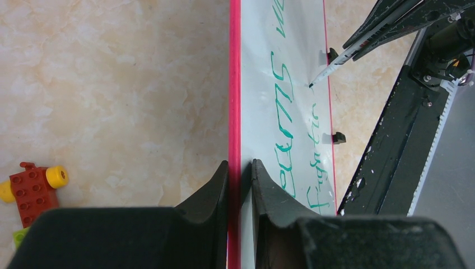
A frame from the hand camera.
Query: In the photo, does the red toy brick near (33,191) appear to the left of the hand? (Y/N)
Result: Y.
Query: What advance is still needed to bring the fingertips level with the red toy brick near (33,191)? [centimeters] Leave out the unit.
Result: 4.5
